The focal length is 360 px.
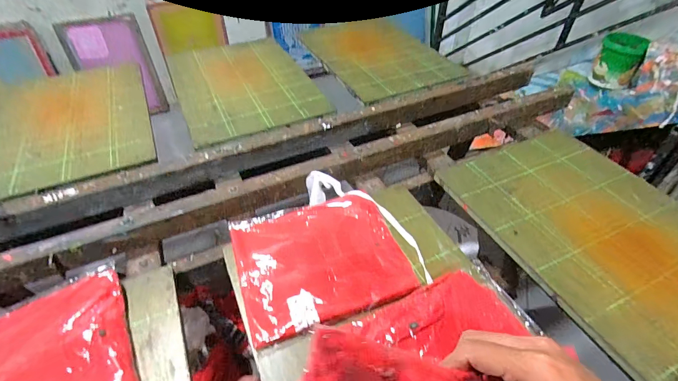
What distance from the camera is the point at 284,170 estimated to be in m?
0.79

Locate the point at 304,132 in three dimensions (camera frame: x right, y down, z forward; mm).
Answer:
(-83, -140, 878)

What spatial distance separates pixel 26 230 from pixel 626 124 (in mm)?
1880

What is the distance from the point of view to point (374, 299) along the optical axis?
586 mm

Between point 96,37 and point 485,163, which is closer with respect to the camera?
point 485,163

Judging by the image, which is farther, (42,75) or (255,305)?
(42,75)

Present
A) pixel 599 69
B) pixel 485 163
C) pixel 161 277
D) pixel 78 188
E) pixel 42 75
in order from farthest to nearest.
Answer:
pixel 42 75
pixel 599 69
pixel 485 163
pixel 78 188
pixel 161 277

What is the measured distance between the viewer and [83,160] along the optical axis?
871 millimetres

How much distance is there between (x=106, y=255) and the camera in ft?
2.19

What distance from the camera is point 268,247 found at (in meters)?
0.66

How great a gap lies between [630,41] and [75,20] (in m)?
2.90

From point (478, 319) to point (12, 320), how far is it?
0.68 metres

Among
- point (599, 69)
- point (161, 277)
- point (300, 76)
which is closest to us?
point (161, 277)

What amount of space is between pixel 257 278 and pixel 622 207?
76.1 centimetres

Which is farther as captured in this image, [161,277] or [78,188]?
[78,188]

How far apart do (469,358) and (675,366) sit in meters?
0.49

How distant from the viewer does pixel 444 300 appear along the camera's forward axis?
1.623ft

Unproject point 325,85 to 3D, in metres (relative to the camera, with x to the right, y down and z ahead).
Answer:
(-0.043, -0.339, 1.166)

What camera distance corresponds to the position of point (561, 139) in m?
0.93

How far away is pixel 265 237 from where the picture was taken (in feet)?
2.20

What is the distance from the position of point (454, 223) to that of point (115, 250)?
1242 mm

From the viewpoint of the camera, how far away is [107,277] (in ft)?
1.98

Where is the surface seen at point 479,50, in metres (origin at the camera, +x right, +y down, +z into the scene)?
(1.009, -1.009, 2.607)
